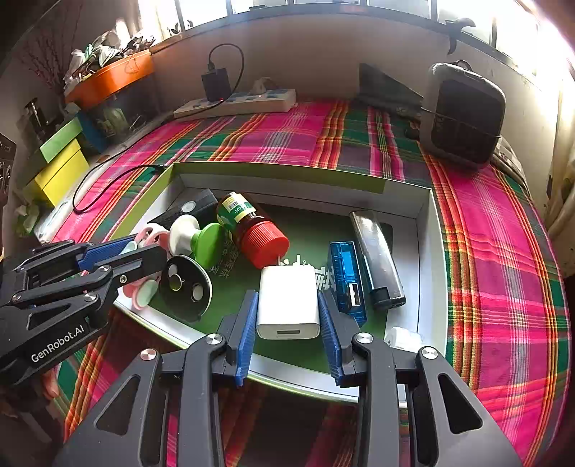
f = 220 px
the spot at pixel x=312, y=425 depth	91 mm
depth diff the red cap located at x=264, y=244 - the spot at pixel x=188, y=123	-240 mm
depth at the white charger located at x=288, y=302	110 mm
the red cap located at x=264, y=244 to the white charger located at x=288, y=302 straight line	39 mm
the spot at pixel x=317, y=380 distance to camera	106 mm
